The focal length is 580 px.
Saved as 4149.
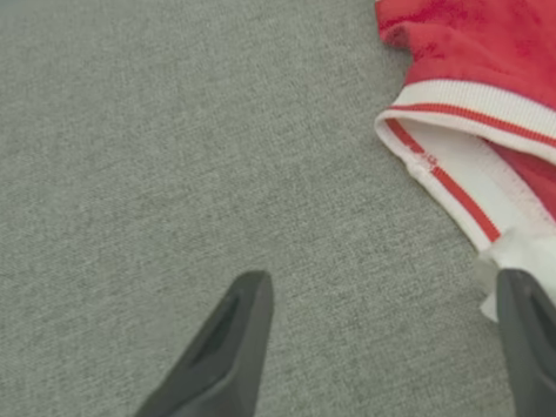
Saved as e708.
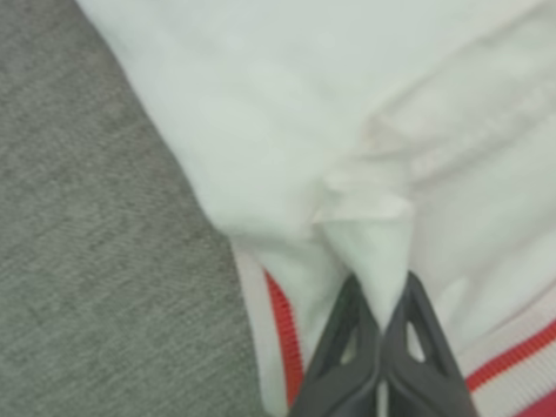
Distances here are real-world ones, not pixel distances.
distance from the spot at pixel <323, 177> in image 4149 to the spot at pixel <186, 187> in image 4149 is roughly 1.8 inches
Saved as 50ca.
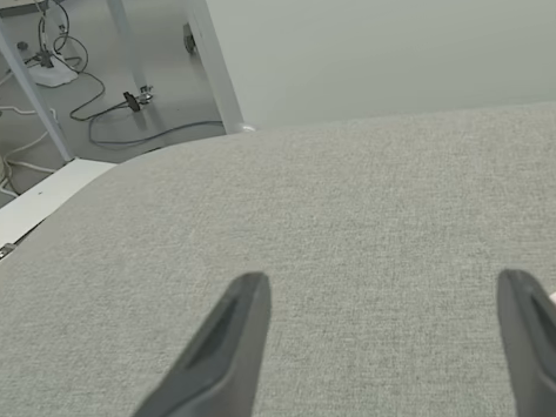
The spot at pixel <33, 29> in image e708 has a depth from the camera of 4.5 inches.
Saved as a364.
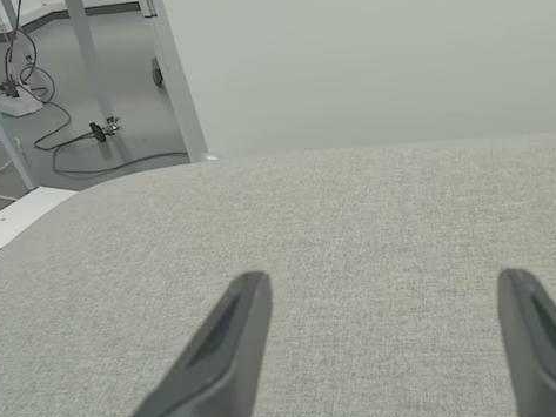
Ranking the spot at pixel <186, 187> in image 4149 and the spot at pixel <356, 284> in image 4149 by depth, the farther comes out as the spot at pixel <186, 187> in image 4149.
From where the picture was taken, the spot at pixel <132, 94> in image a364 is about 76.4 inches away.
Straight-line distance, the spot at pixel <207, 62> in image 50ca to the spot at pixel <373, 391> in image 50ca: 22.8 inches.
